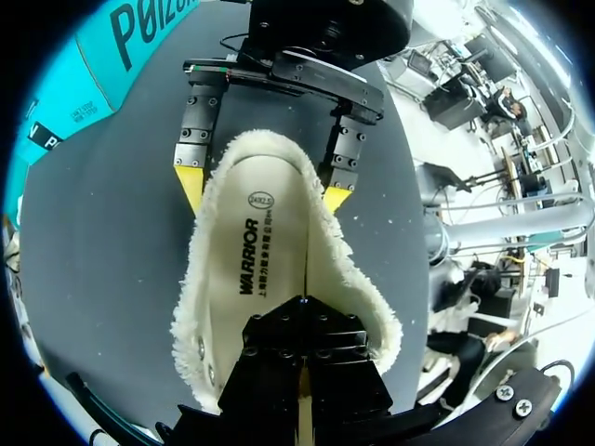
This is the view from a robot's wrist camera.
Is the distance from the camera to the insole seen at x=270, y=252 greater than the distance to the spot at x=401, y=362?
no
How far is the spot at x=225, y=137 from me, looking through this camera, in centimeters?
15.2
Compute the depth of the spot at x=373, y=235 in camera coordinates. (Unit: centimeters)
18.9
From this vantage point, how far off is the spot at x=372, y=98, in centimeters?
10.2
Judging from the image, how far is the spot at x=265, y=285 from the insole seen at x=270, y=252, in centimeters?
2.2
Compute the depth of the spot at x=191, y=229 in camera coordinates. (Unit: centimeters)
13.6
